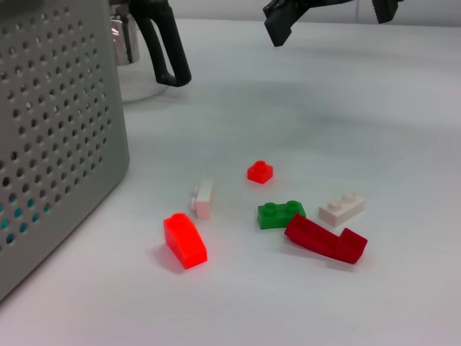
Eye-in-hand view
In which direction, leftward or rightward from the camera, would a sideways sweep of the black handle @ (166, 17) bring it into contact with the small red block @ (260, 172)?
rightward
Calling sorted(objects, key=lambda o: o.y) on pixel coordinates with y pointing down, which is first, the small red block @ (260, 172) or the black handle?
the black handle
Which of the small red block @ (260, 172) or the black handle sits with a smaller gap to the image's upper border?
the black handle
Suppose the robot is aiming for the small red block @ (260, 172) but is positioned above the black handle by mistake. To fix this, should it move right or left?
right
